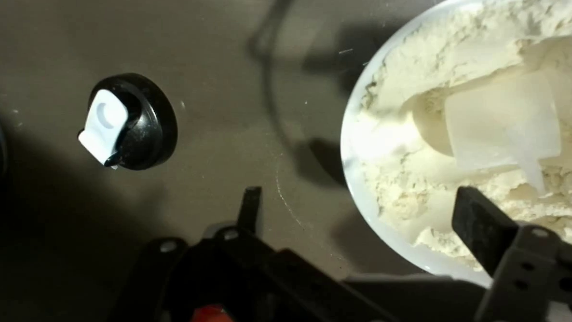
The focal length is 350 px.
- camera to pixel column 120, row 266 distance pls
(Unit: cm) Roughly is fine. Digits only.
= 46
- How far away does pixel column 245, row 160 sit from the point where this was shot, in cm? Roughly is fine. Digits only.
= 33
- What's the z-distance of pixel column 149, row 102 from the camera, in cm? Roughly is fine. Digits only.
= 33
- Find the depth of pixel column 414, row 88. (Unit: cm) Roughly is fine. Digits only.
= 19
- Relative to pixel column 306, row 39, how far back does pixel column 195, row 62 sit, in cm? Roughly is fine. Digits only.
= 5
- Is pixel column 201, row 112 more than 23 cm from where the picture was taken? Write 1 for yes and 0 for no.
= 1
